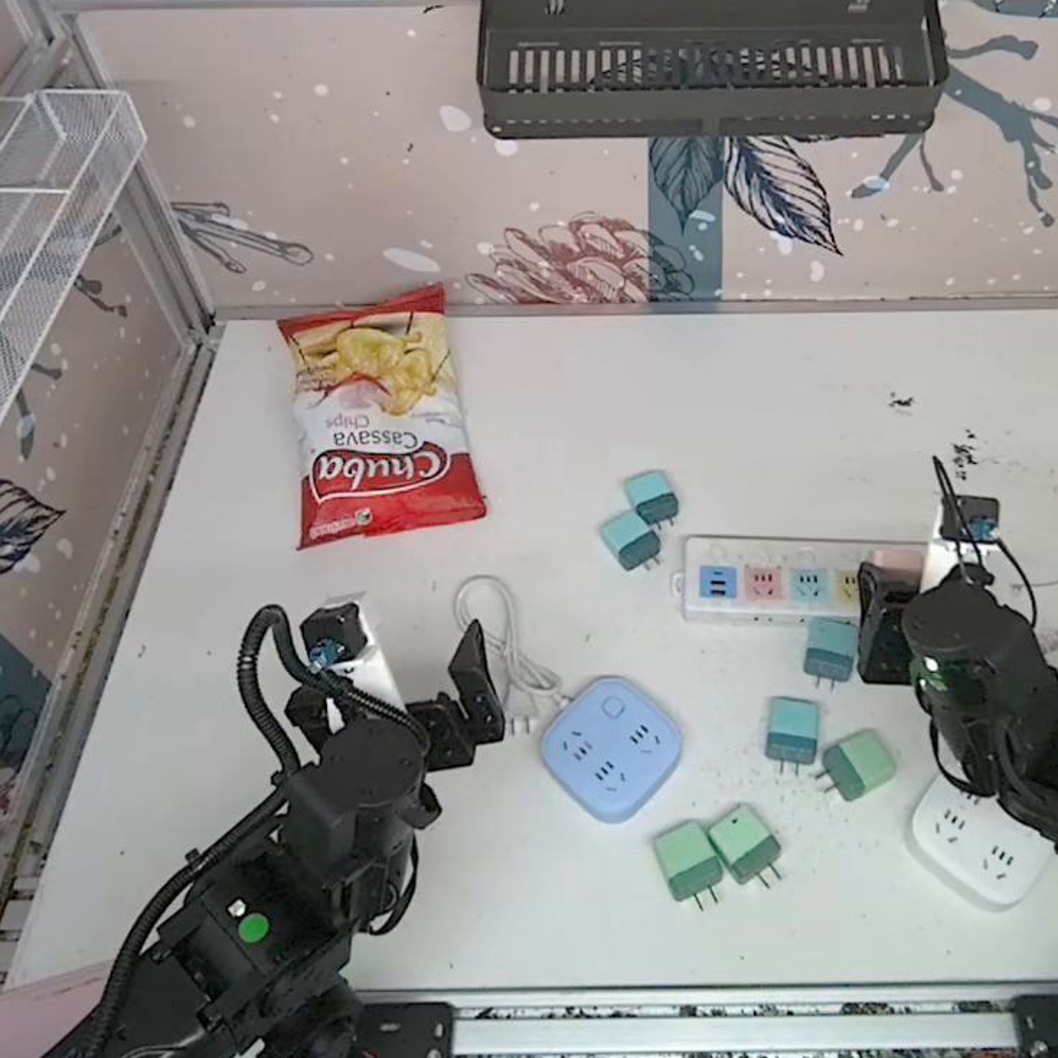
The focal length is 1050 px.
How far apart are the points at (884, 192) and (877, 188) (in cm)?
1.0
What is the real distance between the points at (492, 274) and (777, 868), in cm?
72.3
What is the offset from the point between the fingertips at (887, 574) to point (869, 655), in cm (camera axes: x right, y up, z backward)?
-3.5, -3.9, 9.7
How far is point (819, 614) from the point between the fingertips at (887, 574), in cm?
14.6
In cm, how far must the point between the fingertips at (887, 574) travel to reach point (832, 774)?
18.7
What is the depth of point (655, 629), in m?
0.984
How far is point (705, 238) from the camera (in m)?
1.215
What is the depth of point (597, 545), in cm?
102.7
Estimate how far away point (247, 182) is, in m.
1.145
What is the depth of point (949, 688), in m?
0.611
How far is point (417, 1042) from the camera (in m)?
0.753
